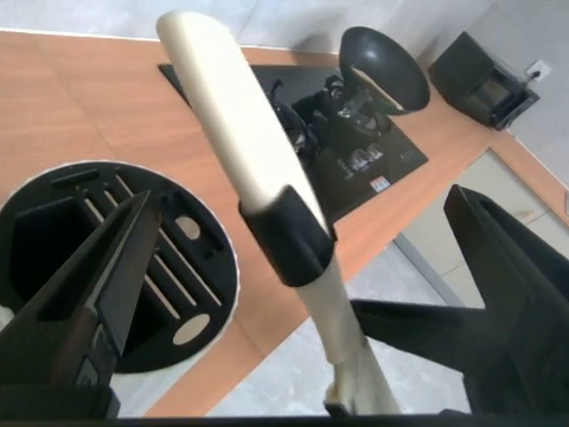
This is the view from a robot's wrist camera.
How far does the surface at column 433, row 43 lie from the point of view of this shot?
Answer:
159.1 cm
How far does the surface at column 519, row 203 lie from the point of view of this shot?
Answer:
150.7 cm
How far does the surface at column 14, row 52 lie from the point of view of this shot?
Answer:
53.8 cm
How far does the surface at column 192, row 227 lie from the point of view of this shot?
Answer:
26.6 cm
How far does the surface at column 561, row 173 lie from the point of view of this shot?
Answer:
172.3 cm
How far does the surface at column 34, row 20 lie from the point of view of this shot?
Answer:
57.8 cm
